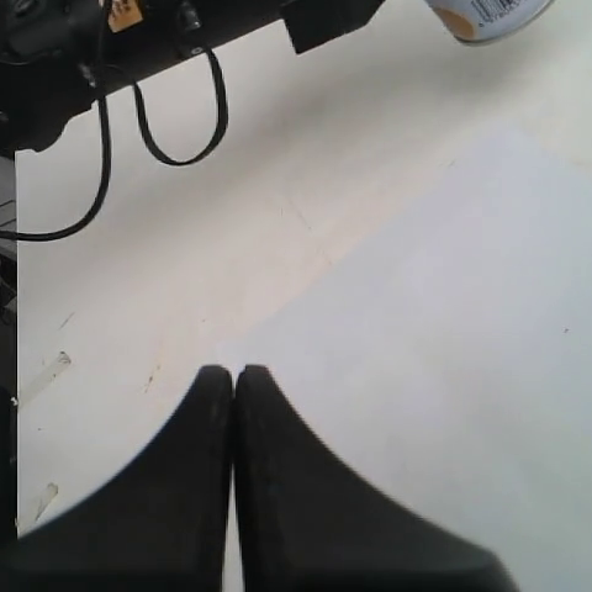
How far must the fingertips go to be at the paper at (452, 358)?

~19.5 cm

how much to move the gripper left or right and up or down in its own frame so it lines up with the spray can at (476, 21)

right 12.5 cm; up 8.3 cm

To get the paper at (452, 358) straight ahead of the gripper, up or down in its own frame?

down

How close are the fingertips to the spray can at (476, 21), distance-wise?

~27.0 cm

